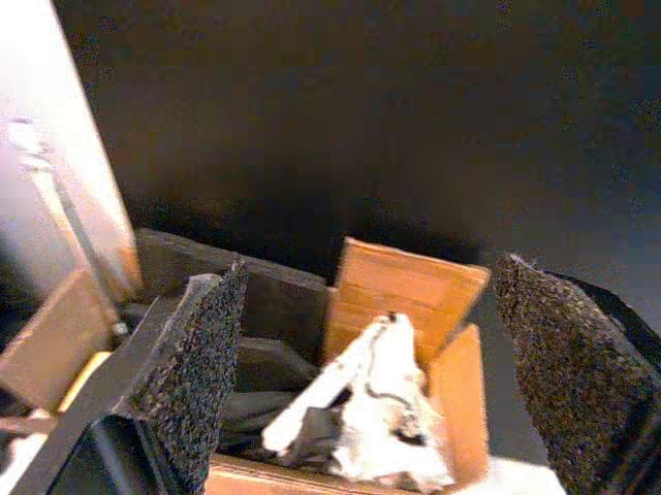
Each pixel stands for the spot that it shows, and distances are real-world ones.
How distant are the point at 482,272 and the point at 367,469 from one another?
0.230 metres

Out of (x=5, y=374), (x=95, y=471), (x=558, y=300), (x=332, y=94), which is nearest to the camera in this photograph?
(x=95, y=471)

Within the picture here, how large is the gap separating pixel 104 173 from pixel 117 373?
0.438m

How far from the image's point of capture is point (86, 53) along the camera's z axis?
0.345m

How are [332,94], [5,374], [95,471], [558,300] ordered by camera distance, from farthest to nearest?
[5,374]
[332,94]
[558,300]
[95,471]

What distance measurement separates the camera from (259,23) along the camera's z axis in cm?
30.9

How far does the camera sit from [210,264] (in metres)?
0.463

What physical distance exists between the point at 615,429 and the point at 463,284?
0.406m

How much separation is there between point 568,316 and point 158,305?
0.253 feet

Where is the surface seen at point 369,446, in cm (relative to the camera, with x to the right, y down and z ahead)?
(3.6, 19.8, 40.4)

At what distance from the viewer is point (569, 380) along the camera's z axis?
0.256ft

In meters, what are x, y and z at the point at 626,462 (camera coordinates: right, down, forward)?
(0.046, 0.035, 0.066)

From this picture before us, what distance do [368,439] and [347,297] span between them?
0.157 meters

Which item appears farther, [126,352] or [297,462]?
[297,462]

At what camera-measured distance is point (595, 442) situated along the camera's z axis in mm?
71

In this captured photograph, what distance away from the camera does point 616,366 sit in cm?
6.7

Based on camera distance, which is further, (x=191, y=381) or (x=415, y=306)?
(x=415, y=306)

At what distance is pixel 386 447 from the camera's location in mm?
400

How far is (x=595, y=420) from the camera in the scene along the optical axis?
0.071 m

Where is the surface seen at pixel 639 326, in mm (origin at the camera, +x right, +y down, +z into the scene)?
(52, 14, 71)

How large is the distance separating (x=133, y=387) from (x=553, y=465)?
7.9 centimetres

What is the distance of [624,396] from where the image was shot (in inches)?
2.57
